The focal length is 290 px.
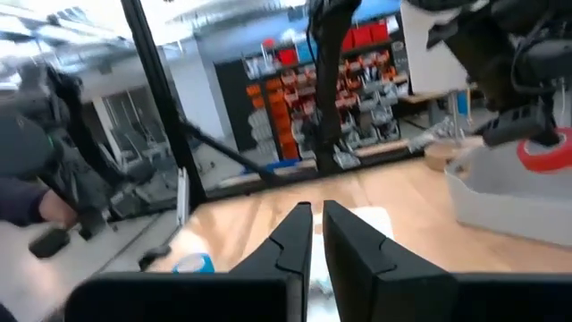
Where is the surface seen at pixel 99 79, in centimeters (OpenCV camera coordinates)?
(-280.0, -127.0, 430.9)

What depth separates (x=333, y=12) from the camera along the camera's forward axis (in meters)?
0.529

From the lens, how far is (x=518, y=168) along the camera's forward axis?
1.475 ft

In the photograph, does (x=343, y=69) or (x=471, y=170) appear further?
(x=343, y=69)

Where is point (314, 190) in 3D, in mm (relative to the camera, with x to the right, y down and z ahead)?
(65, 64, 699)

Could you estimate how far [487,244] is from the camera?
37.0 cm

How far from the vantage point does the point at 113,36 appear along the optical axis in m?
4.166

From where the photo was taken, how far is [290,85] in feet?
9.209

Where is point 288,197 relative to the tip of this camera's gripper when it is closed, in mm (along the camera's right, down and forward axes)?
(-8, 61, 594)

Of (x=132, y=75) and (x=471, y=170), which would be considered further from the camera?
(x=132, y=75)

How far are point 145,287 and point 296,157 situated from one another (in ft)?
9.893

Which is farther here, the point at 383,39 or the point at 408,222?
the point at 383,39

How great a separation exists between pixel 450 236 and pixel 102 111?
5.120 meters

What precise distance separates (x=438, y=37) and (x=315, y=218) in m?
0.354

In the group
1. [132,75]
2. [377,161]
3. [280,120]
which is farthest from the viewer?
[132,75]

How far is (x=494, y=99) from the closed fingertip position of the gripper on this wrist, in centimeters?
36.8

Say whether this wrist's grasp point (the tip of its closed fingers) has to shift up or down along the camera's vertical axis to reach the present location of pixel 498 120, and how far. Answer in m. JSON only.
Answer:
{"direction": "up", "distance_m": 0.073}

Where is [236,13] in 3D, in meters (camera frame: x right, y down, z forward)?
(-0.651, -1.930, 3.717)

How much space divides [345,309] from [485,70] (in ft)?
1.245

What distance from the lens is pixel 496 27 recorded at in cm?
32.3

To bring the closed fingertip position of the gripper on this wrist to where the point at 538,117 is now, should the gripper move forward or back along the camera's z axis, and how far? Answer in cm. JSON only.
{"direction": "forward", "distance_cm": 20.1}

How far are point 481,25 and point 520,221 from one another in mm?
239

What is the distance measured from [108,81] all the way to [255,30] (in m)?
2.372

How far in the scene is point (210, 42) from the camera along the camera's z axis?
153.36 inches

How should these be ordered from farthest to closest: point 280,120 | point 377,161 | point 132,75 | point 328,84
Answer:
point 132,75 > point 280,120 > point 377,161 > point 328,84

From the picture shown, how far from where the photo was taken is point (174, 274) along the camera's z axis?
0.036 metres

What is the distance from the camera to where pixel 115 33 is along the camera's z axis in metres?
4.150
